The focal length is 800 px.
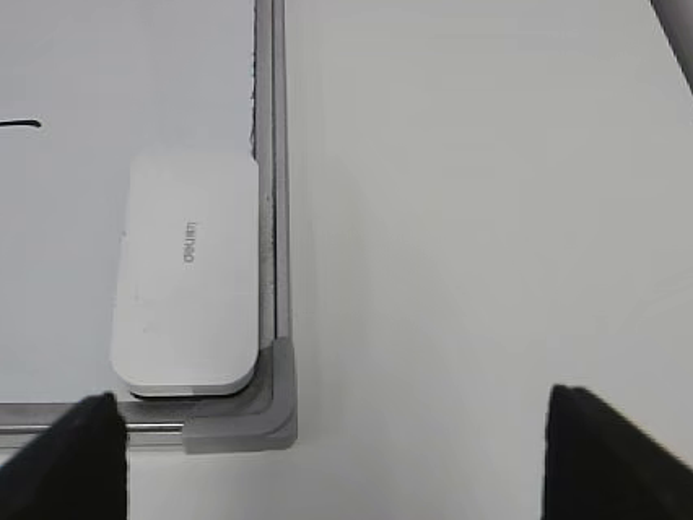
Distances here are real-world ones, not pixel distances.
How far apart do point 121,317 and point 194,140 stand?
134 millimetres

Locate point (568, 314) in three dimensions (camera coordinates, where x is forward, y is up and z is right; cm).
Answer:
(38.5, -2.6, 10.7)

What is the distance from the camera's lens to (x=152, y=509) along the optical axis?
31.1 cm

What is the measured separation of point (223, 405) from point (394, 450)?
2.92 inches

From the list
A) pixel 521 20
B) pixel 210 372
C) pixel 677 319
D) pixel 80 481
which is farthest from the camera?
pixel 521 20

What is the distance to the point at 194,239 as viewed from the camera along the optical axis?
36.1cm

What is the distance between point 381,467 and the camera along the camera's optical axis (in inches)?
12.98

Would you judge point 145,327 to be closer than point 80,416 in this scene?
No

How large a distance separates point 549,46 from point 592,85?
1.66 inches

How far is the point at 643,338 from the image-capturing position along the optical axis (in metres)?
0.379

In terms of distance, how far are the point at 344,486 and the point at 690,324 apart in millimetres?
188

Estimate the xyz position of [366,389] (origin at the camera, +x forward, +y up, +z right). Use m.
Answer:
(0.352, -0.057, 0.009)

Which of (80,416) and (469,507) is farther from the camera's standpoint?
(469,507)

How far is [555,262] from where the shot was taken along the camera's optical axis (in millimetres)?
404

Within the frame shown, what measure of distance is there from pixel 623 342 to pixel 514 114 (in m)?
0.159

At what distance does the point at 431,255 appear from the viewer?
0.401 meters

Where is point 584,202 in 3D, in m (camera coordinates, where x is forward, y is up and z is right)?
(0.432, 0.031, 0.128)

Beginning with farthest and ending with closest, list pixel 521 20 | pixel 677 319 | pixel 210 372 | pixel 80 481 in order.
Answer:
pixel 521 20 > pixel 677 319 > pixel 210 372 > pixel 80 481

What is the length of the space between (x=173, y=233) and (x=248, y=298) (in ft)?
0.174

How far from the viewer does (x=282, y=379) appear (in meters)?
0.337

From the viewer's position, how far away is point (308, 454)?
33.0 cm

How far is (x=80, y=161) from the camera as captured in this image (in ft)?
1.357

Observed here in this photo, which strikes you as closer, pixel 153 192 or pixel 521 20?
pixel 153 192
